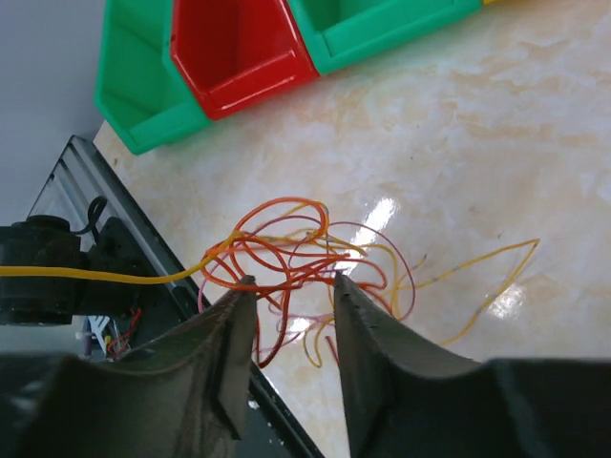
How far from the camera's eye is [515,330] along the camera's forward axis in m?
0.216

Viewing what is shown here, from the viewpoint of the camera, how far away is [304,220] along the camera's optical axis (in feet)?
1.023

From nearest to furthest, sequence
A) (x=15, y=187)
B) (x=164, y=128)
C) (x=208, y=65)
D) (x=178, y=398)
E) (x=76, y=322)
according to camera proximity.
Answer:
(x=178, y=398)
(x=208, y=65)
(x=164, y=128)
(x=76, y=322)
(x=15, y=187)

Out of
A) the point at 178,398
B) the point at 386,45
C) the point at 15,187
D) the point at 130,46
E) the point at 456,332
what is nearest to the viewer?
the point at 178,398

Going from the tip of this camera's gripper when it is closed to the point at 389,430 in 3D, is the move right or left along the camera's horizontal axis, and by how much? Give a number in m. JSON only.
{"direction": "right", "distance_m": 0.018}

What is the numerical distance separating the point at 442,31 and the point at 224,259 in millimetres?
261

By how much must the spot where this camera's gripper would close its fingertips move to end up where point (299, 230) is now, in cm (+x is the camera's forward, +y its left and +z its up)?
(16.3, 0.1, 2.2)

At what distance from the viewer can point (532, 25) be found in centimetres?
24.4

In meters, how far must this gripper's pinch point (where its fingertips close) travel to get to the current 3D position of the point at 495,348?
0.144

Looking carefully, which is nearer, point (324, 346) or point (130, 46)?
point (324, 346)

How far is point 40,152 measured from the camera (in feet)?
1.840

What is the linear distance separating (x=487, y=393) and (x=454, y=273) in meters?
0.218

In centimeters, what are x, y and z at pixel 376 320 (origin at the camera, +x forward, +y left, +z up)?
(9.8, -1.9, -2.3)

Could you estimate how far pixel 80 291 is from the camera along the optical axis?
33.8 centimetres

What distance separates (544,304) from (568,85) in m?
0.134

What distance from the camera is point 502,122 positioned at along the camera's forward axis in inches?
9.53

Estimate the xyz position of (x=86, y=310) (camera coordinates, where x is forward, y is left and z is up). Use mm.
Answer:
(349, 206, -74)

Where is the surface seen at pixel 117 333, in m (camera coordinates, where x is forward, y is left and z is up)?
(0.411, 0.208, -0.112)

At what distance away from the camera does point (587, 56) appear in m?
0.223

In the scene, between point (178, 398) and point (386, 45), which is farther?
point (386, 45)

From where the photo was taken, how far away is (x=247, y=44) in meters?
0.388

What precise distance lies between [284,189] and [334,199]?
0.174ft

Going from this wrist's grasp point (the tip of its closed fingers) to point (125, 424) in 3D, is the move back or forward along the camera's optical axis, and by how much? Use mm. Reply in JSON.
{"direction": "back", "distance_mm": 106}

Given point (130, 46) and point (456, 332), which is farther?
point (130, 46)

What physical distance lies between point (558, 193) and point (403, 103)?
0.408ft

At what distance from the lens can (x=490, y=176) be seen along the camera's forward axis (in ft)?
0.787

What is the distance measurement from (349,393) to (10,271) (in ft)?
0.976
